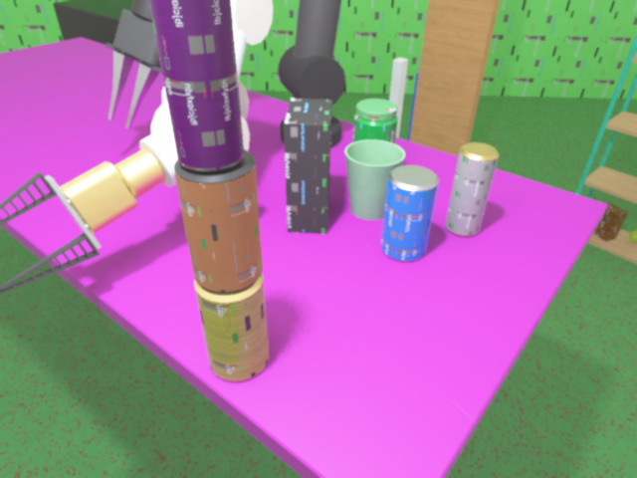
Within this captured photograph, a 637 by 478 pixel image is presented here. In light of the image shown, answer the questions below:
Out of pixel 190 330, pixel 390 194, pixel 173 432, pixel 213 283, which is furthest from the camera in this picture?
pixel 173 432

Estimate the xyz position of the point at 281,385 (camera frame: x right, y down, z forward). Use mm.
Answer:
(-39, 155, 504)

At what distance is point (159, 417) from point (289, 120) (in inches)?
48.67

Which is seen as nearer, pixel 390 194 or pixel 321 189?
pixel 390 194

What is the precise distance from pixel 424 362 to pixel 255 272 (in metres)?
0.23

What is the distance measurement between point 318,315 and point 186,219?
0.24m

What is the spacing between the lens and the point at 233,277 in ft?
1.40

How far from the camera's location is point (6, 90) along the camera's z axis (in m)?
1.22

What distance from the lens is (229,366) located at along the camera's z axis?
49.0 centimetres

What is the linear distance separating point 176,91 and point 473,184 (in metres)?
0.46

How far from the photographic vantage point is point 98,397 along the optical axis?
1575 millimetres

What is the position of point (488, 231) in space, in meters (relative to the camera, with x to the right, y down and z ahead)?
(0.263, -0.012, 0.739)

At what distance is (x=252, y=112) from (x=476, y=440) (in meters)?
1.17

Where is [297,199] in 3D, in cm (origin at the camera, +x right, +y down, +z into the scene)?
(-3.1, -5.7, 69.3)

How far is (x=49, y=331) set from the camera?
1809mm

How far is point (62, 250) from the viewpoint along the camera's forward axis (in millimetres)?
543

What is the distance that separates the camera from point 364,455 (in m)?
0.44

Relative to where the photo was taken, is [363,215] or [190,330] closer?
[190,330]

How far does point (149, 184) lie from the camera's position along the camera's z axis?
57.5 cm

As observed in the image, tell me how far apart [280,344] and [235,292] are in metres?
0.14

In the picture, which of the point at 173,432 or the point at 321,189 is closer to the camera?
the point at 321,189

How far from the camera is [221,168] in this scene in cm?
36.7

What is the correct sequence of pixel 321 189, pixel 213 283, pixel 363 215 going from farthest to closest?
pixel 363 215 > pixel 321 189 > pixel 213 283
